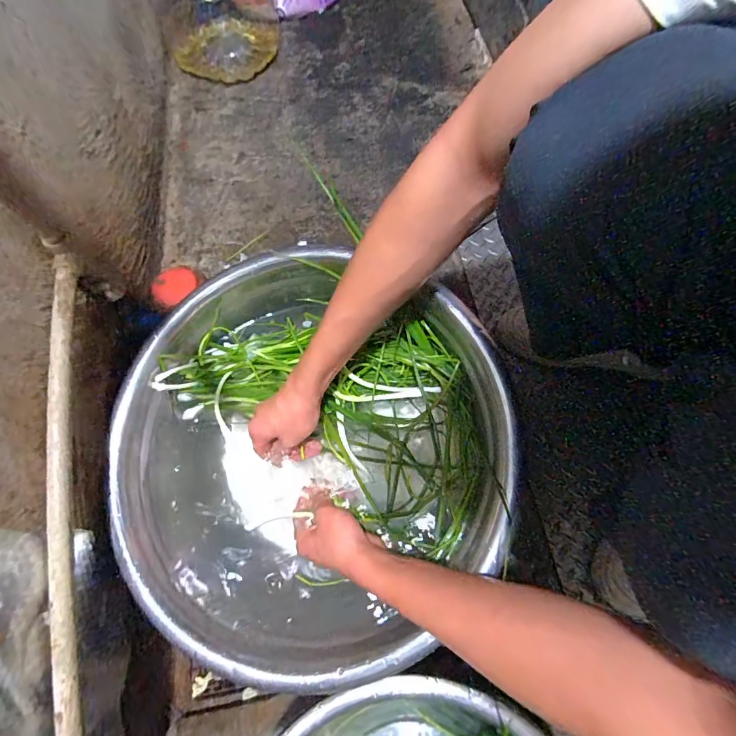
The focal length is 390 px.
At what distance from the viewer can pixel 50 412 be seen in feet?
1.252

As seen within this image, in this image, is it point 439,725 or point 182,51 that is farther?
point 182,51

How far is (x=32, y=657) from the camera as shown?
0.336 metres

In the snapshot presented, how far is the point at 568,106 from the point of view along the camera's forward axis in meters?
0.234

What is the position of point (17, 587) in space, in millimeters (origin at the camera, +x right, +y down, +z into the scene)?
(-293, 183, 327)

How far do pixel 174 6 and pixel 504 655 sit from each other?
1.219m

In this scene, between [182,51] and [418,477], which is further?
[182,51]

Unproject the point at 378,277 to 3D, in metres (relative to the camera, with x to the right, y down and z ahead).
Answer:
(0.010, -0.084, 0.361)

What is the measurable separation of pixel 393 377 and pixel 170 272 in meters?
0.340

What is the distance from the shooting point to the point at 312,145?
80.1 cm

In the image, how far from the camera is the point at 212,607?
432mm

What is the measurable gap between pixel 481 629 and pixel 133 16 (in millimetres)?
1156

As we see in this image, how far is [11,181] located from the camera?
0.404 m

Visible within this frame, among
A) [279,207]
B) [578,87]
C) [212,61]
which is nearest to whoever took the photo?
[578,87]

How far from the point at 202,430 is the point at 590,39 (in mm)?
532

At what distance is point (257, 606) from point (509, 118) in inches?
20.42

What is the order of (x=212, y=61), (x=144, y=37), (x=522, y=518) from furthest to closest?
(x=212, y=61) → (x=144, y=37) → (x=522, y=518)

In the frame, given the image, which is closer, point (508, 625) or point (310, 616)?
point (508, 625)

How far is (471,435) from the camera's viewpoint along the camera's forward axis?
18.47 inches

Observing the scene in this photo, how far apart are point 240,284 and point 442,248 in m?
0.287

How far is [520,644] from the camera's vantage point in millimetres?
270

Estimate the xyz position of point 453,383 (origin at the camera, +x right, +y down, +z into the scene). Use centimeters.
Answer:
(10.8, 1.9, 49.0)

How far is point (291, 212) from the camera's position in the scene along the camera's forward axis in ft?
2.423
